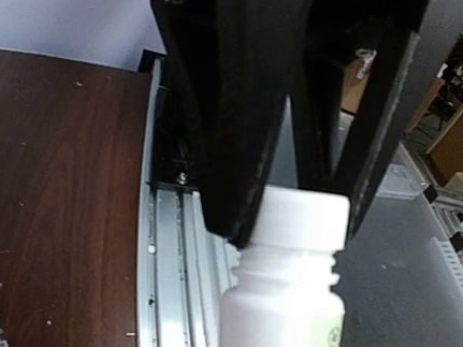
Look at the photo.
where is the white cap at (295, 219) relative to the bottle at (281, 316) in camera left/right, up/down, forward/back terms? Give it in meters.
Right 0.003m; up 0.019m; forward 0.002m

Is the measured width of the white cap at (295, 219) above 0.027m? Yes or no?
No

